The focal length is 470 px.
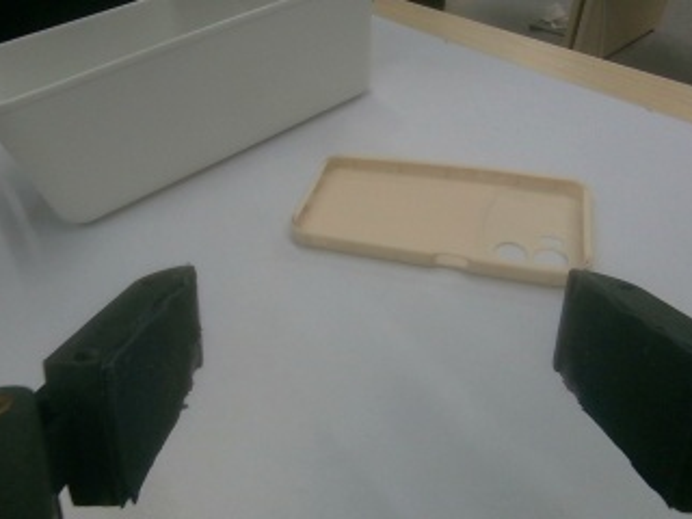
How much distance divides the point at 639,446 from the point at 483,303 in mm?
168

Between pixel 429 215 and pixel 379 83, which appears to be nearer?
pixel 429 215

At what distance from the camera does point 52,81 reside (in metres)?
0.336

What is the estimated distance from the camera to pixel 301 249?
28.1cm

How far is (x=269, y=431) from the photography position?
0.675 feet

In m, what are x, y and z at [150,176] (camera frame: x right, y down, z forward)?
(-0.133, -0.057, 0.316)

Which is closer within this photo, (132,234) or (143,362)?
(143,362)

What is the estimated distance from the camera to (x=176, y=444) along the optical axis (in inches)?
8.08

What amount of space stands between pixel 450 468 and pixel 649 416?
0.424 feet

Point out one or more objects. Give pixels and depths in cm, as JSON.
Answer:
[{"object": "beige case", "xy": [440, 213], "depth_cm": 29.1}]

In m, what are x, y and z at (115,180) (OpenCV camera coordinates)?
(-0.151, -0.052, 0.302)

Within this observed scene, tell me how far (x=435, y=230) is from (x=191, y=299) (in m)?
0.208

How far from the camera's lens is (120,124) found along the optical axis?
0.284 metres

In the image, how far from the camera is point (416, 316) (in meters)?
0.241

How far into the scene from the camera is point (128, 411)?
0.067m

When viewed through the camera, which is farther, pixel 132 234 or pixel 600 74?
pixel 600 74

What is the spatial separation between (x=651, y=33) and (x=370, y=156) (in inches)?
84.23

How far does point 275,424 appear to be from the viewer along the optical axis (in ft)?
0.681
